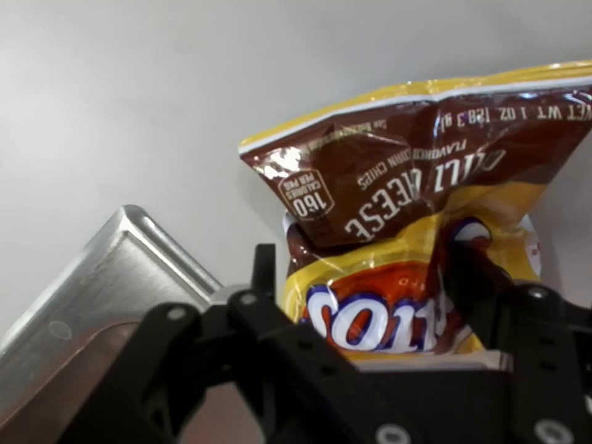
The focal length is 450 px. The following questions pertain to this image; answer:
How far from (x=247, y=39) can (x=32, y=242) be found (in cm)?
14.5

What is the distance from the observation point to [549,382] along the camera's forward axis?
8.3 centimetres

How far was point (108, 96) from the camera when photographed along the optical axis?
7.49 inches

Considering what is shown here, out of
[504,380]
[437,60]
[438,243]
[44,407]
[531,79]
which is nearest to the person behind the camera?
[504,380]

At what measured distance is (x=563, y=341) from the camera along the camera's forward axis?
0.318ft

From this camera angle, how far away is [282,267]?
209 mm

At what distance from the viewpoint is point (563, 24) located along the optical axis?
0.540 feet

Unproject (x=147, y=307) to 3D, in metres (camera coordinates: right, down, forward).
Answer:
(-0.074, 0.043, 0.223)

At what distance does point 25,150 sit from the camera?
0.203 m

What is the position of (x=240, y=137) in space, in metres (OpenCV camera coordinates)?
(-0.023, -0.036, 0.190)

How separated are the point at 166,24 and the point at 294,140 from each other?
2.93 inches

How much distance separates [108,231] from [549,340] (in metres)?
0.183

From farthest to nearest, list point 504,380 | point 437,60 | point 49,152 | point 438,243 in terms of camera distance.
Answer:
point 49,152, point 437,60, point 438,243, point 504,380

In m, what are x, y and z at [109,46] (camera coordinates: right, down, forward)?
(-0.076, -0.072, 0.183)

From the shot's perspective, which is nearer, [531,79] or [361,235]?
[531,79]

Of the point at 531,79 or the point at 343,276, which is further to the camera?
the point at 343,276

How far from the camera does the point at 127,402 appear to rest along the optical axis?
0.279 ft

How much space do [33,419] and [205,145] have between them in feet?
0.665

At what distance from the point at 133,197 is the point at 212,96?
0.198 ft

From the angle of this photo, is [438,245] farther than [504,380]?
Yes

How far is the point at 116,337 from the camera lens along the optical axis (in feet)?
0.765

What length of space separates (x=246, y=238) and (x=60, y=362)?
0.434 feet

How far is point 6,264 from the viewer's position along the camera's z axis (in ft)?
0.742
